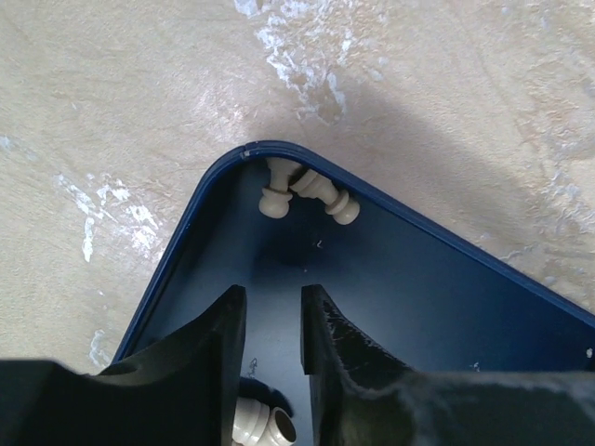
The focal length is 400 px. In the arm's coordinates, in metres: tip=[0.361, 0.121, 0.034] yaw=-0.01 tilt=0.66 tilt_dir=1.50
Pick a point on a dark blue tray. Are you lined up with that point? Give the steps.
Dark blue tray: pixel (459, 315)
Going straight down, the gripper lands at: (278, 279)
Offset right in the picture ≈ 0.076 m
Offset up in the picture ≈ -0.016 m
Picture right, in the arm's axes = (cos(yaw), sin(yaw)) = (cos(-0.01), sin(-0.01)) = (1.000, -0.010)
Picture up, in the arm's axes = (-sin(yaw), cos(yaw)) = (0.010, 1.000)
Move = offset right × picture right + offset up × picture up = 0.076 × (1.000, -0.010) + (-0.016) × (0.010, 1.000) = (0.076, -0.017) m
New position = tip + move = (0.361, 0.121) + (0.076, -0.017) = (0.437, 0.104) m
Distance to move = √(0.076² + (-0.017)²) = 0.078 m
Lined up (within 0.02 m)? 0.078 ≥ 0.02, so no
